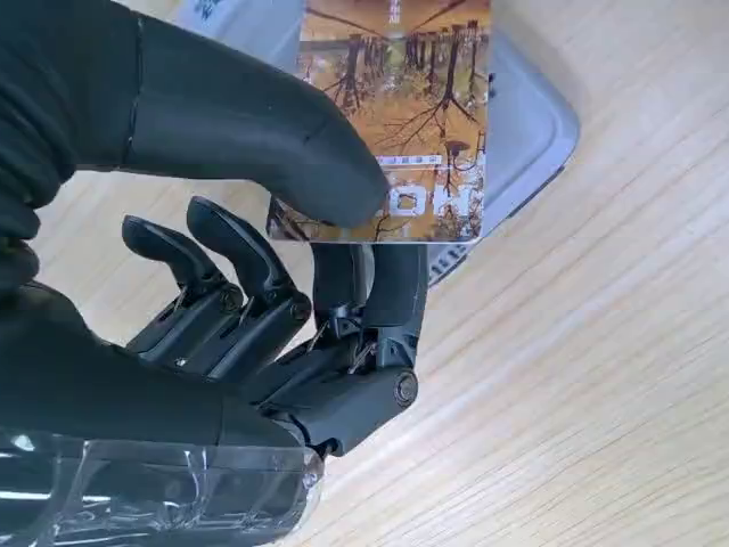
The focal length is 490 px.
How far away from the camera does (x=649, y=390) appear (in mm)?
177

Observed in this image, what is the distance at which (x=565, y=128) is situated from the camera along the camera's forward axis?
147mm

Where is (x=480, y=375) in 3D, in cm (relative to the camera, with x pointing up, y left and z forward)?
(-3.9, -4.4, 18.6)

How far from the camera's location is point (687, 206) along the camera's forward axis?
0.163m

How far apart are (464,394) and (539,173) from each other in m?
0.088

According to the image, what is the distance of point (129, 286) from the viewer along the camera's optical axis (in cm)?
21.9

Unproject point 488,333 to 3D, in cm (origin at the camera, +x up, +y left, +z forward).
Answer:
(-2.2, -4.6, 18.2)

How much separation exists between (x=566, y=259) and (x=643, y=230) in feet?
0.088

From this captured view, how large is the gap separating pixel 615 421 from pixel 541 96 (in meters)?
0.122

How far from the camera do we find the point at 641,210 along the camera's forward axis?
0.166m

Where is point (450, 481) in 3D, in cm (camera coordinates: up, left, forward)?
(-8.5, -3.5, 19.9)

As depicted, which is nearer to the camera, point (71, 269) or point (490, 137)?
point (490, 137)

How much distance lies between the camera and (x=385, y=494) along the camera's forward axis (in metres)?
0.206

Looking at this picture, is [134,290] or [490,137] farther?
[134,290]

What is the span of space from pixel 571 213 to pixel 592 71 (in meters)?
0.047

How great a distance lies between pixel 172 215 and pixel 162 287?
3.3cm

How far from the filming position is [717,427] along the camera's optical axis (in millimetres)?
176

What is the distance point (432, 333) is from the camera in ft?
0.607

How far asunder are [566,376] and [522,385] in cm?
1.7

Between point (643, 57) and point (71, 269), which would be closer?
point (643, 57)

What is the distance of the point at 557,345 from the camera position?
0.589 feet
